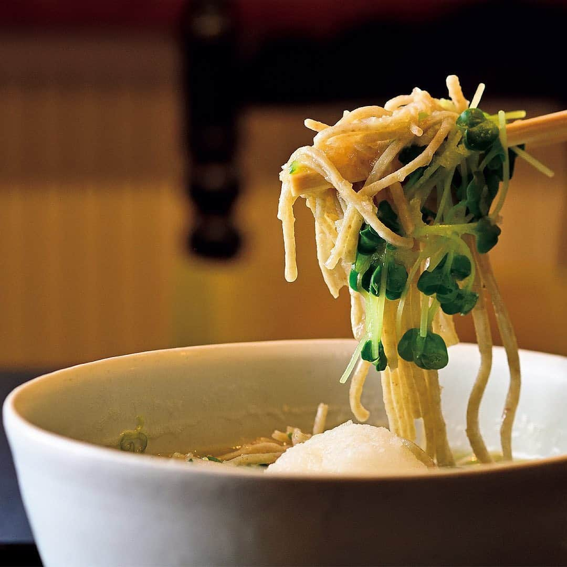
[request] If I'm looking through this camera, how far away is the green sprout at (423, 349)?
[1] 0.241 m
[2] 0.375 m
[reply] 2
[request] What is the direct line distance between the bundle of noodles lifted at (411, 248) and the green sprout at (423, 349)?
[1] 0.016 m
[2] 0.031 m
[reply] 2
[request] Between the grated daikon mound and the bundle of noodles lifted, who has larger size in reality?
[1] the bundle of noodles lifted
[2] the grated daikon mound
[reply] 1
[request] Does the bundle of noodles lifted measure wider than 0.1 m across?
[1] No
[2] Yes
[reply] 1
